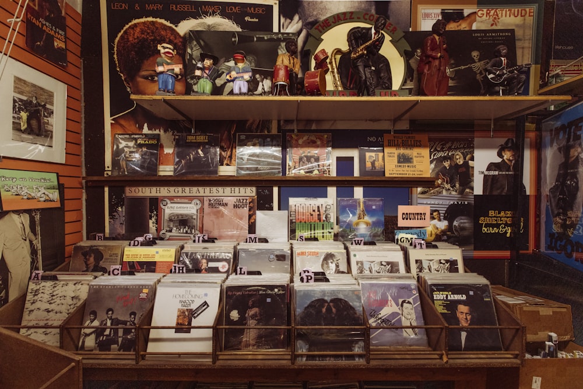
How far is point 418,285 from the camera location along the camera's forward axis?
67.8 inches

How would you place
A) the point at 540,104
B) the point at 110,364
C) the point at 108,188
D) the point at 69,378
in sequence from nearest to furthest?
1. the point at 69,378
2. the point at 110,364
3. the point at 540,104
4. the point at 108,188

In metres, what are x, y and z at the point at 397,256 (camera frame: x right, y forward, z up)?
(0.64, 1.91, -0.38)

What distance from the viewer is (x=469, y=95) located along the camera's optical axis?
74.5 inches

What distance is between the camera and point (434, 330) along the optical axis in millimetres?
1594

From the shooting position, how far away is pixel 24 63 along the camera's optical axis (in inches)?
68.1

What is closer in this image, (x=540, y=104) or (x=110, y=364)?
(x=110, y=364)

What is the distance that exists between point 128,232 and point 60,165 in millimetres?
589

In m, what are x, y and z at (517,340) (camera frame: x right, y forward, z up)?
(1.08, 1.51, -0.70)

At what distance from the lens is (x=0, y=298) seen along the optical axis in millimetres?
1612

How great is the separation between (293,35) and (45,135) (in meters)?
1.66

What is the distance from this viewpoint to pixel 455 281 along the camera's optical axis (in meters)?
1.69

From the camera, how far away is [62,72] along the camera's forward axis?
2014 millimetres

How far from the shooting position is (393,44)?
6.99 ft

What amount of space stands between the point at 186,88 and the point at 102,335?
1.57 metres

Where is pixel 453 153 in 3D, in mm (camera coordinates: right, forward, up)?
(1140, 2211, 286)

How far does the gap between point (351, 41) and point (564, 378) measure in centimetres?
220

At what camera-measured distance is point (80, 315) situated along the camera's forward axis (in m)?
1.61

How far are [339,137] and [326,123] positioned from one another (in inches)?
5.1

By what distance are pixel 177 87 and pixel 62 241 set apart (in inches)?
48.7

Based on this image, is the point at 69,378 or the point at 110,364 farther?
the point at 110,364

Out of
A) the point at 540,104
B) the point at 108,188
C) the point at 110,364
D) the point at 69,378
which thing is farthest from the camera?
the point at 108,188

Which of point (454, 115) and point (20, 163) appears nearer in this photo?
point (20, 163)
